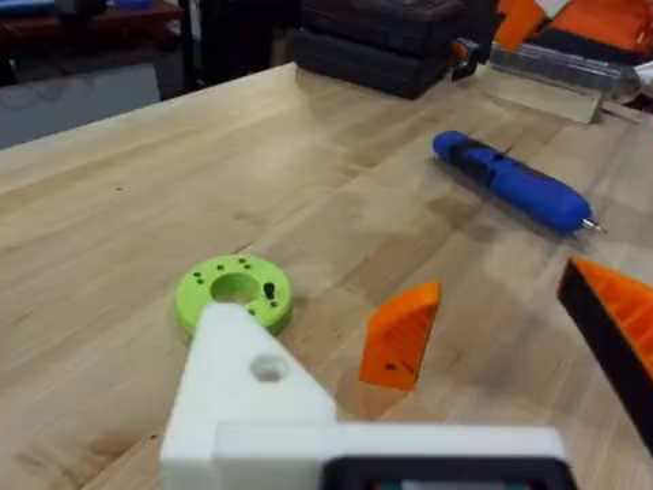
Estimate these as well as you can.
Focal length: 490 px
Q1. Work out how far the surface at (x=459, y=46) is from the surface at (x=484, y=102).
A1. The Euclidean distance from the surface at (x=459, y=46) to the surface at (x=484, y=102) measures 13.2 centimetres.

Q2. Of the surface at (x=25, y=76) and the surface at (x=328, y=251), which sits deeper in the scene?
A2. Between the surface at (x=25, y=76) and the surface at (x=328, y=251), the more distant from the lens is the surface at (x=25, y=76).

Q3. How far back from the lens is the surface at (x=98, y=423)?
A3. The distance from the camera to the surface at (x=98, y=423) comes out to 30.7 centimetres.

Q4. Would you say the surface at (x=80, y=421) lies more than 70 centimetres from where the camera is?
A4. No

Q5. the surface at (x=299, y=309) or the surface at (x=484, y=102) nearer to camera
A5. Comparing the surface at (x=299, y=309) and the surface at (x=484, y=102), the smaller distance from the camera belongs to the surface at (x=299, y=309).

